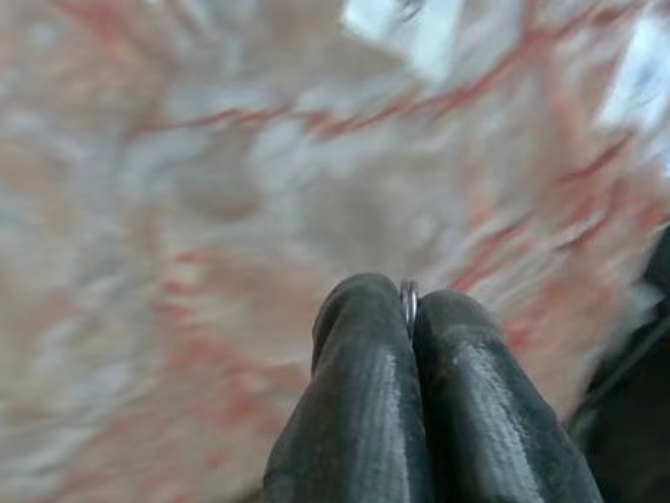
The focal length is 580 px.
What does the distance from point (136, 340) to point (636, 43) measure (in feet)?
1.638

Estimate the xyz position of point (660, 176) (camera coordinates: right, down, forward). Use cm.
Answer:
(37.4, -8.5, 65.1)

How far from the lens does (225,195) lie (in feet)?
1.270

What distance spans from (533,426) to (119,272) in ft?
1.161

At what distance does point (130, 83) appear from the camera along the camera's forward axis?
33.0 centimetres

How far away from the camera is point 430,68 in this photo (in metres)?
0.421

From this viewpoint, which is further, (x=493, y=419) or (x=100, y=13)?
(x=100, y=13)

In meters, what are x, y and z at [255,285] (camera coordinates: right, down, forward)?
(-0.059, 0.026, 0.431)

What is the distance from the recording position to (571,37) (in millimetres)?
478

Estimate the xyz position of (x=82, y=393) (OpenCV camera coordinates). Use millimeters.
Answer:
(-177, 99, 401)

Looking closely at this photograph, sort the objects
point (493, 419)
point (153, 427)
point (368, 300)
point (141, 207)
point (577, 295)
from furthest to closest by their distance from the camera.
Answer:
point (577, 295) > point (153, 427) > point (141, 207) > point (368, 300) > point (493, 419)

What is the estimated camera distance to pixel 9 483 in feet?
1.331

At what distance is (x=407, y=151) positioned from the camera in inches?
17.57

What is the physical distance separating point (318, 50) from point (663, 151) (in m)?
0.456

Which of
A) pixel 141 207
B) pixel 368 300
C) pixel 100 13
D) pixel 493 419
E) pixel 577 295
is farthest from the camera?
pixel 577 295

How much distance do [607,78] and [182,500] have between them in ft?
1.762

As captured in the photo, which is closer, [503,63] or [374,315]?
[374,315]

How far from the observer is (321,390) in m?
0.063

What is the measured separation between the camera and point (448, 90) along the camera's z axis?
43.9 centimetres

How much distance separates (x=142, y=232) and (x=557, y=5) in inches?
14.11

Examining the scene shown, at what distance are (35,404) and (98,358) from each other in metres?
0.051

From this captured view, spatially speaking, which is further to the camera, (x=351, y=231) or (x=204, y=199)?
(x=351, y=231)

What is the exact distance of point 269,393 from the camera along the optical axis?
0.487m
